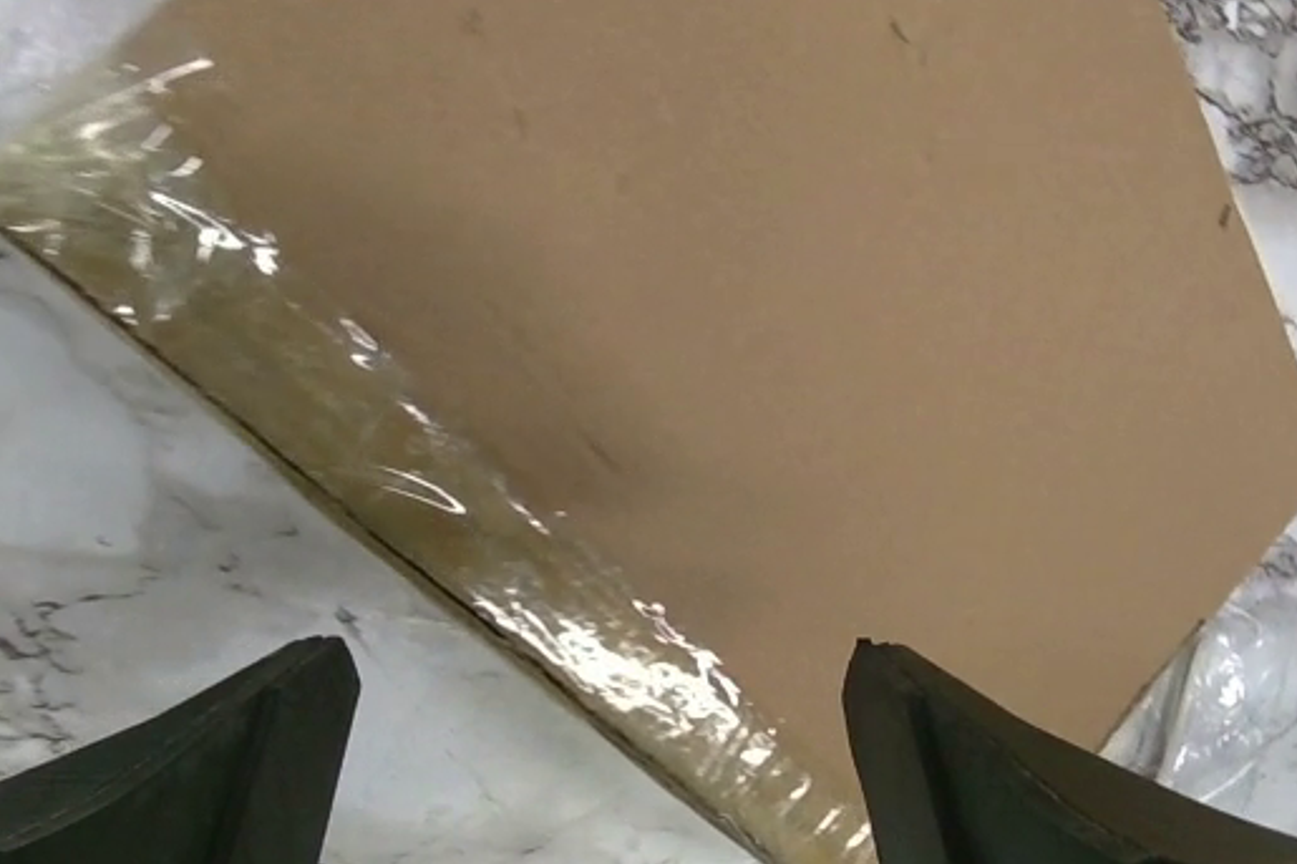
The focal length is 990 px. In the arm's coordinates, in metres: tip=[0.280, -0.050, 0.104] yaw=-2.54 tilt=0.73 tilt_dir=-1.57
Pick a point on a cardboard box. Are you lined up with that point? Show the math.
Cardboard box: at (832, 280)
Going straight down, the gripper lands at: (528, 601)
Gap right in the picture ≈ 0.061 m
Gap up in the picture ≈ 0.054 m
Picture right, in the arm's axes = (cos(yaw), sin(yaw)) = (cos(-2.54), sin(-2.54)) = (-0.824, -0.566)
Picture up, in the arm's axes = (-sin(yaw), cos(yaw)) = (0.566, -0.824)
Move = gap right × picture right + gap up × picture up = 0.061 × (-0.824, -0.566) + 0.054 × (0.566, -0.824) = (-0.020, -0.079) m
Target = tip + move = (0.280, -0.050) + (-0.020, -0.079) = (0.260, -0.129) m
Distance to move = √((-0.020)² + (-0.079)²) = 0.081 m
Lined up (within 0.02 m)? 0.081 ≥ 0.02, so no
